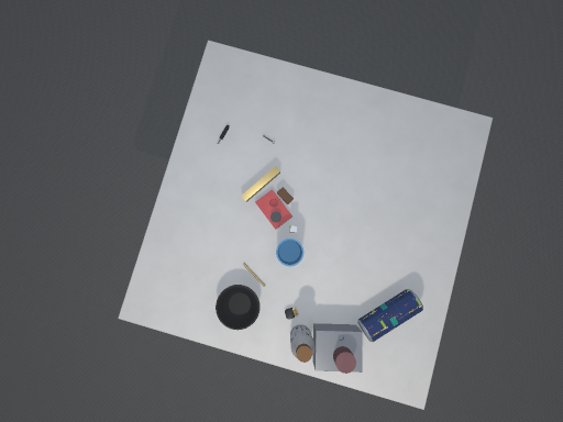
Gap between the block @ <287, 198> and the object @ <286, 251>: 7.8 cm
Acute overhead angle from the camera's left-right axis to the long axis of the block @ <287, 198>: 47°
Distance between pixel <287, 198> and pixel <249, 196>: 8.7 cm
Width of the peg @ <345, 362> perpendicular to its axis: 4.0 cm
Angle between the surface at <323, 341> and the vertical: 90°
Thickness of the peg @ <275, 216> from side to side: 2.5 cm
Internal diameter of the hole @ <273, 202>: 2.0 cm
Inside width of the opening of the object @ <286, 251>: 5.1 cm
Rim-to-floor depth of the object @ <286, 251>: 5.4 cm
